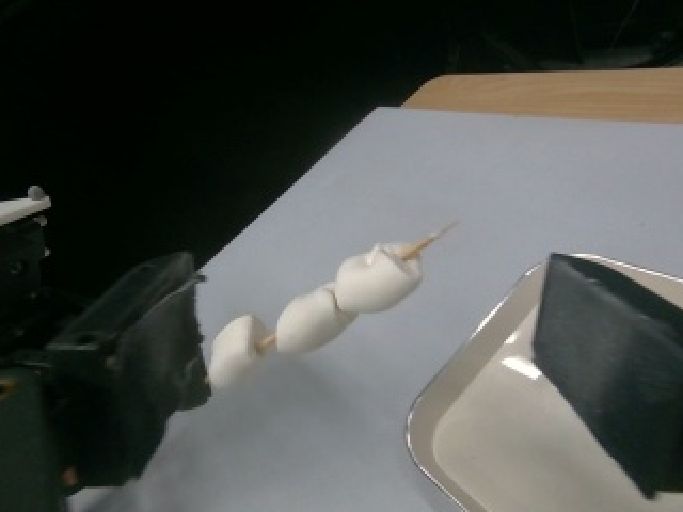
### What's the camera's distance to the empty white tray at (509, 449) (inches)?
9.0 inches

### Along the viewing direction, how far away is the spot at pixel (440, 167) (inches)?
16.8 inches

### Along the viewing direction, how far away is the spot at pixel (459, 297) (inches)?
12.3 inches

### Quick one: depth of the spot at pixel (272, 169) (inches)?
46.9 inches

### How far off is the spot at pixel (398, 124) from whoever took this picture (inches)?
20.6 inches

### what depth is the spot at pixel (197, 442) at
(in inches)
13.0 inches

